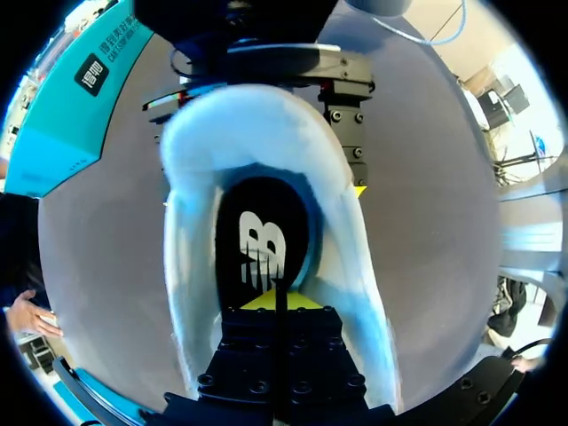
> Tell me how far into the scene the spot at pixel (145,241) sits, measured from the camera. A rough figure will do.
14 centimetres
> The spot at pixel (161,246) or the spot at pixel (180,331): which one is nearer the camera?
The spot at pixel (180,331)
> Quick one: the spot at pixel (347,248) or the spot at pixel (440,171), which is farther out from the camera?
The spot at pixel (440,171)
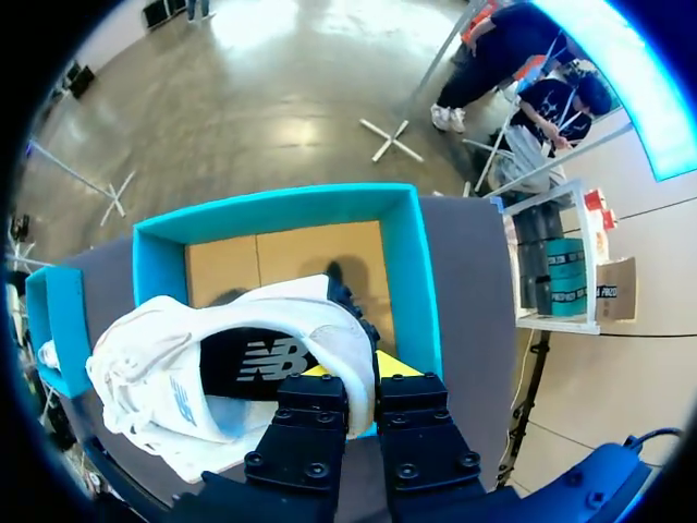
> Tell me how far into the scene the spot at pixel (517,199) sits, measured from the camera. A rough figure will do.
125 centimetres
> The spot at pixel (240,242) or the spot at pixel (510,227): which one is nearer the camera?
The spot at pixel (240,242)
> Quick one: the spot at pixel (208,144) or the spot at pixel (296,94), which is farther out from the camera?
The spot at pixel (296,94)
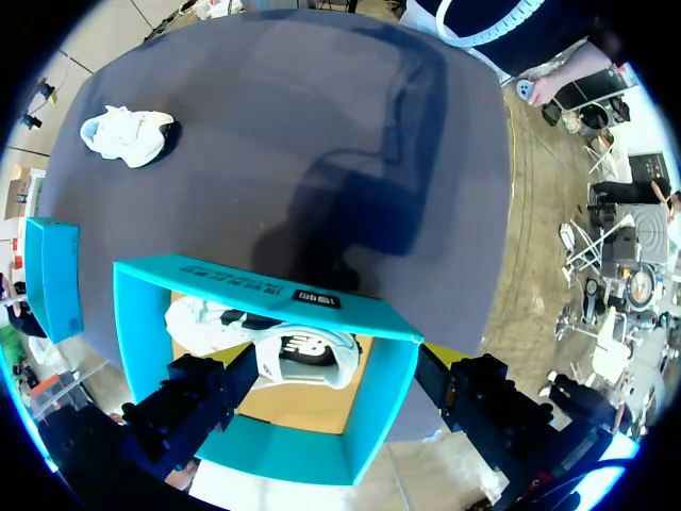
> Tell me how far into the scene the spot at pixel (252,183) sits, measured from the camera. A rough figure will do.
31 centimetres
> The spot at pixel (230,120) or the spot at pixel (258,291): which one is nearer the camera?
The spot at pixel (258,291)
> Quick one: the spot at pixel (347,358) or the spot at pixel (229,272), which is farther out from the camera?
The spot at pixel (229,272)
